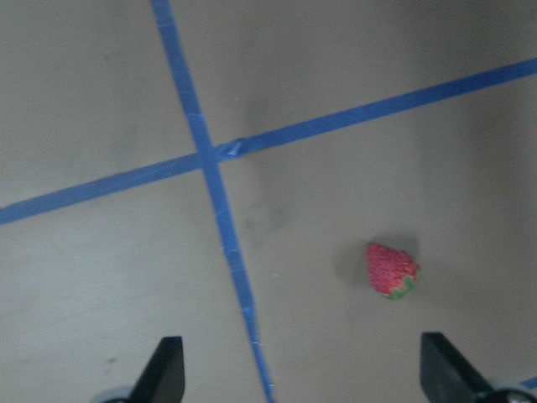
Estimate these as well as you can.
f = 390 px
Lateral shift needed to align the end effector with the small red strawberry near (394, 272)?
6.2 centimetres to the right
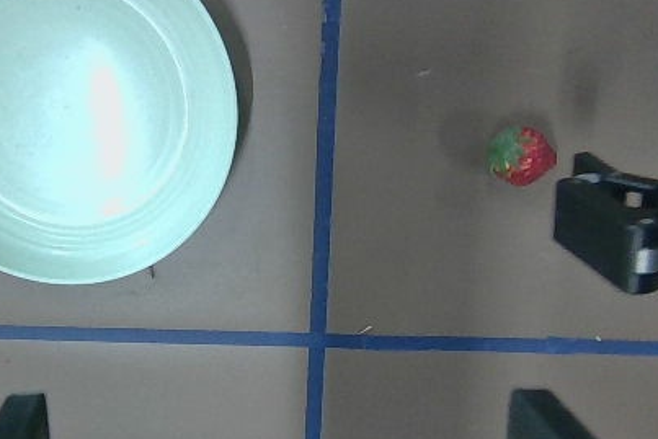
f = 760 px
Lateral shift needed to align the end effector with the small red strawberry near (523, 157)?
13.9 centimetres to the right
